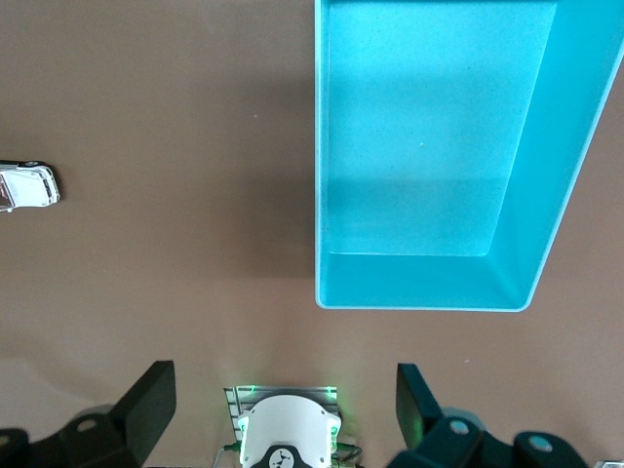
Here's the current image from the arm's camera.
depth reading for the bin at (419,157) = 440 millimetres.
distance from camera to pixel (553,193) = 372 millimetres.
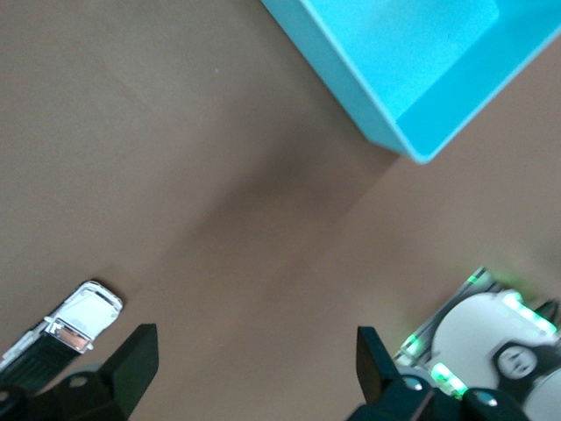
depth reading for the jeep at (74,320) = 350 millimetres.
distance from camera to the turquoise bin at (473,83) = 355 millimetres.
